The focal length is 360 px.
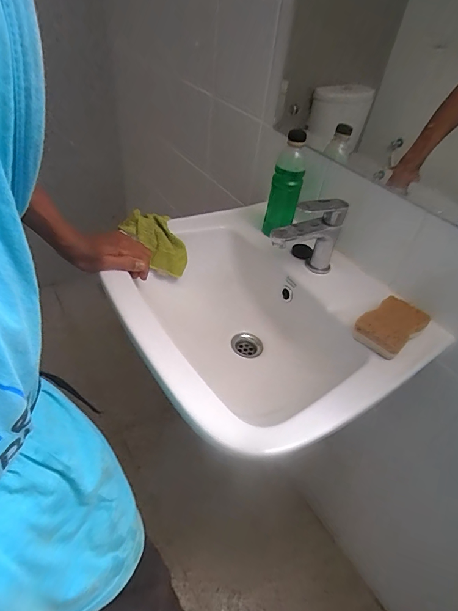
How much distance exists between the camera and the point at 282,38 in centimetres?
61.8

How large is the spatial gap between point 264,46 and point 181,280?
454 mm

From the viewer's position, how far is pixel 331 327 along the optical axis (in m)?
0.603

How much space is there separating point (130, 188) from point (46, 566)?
1331 millimetres

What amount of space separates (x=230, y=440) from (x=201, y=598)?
79.6 cm

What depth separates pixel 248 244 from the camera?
71.1cm

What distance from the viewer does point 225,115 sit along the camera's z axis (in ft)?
2.785

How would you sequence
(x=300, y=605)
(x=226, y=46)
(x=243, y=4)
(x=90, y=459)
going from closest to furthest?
(x=90, y=459)
(x=243, y=4)
(x=226, y=46)
(x=300, y=605)

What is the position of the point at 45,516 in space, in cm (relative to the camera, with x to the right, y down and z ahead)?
(-16.6, 19.1, 32.8)

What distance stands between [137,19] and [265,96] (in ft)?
1.962

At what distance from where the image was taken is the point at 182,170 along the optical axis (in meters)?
1.105

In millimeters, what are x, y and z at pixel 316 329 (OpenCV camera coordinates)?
(152, 41, 628)

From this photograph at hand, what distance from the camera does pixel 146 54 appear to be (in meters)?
1.030

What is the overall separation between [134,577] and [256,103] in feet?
2.655

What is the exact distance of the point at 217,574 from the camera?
0.942 metres

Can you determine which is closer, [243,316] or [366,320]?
[366,320]

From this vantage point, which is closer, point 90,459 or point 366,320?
point 90,459

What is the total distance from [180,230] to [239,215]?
13.1 cm

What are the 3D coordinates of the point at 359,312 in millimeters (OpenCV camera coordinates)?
(205, 11, 567)

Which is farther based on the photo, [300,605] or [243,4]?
[300,605]

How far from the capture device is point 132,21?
3.372ft

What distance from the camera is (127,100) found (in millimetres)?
1197

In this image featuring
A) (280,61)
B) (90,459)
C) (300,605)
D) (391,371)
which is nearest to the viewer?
(90,459)
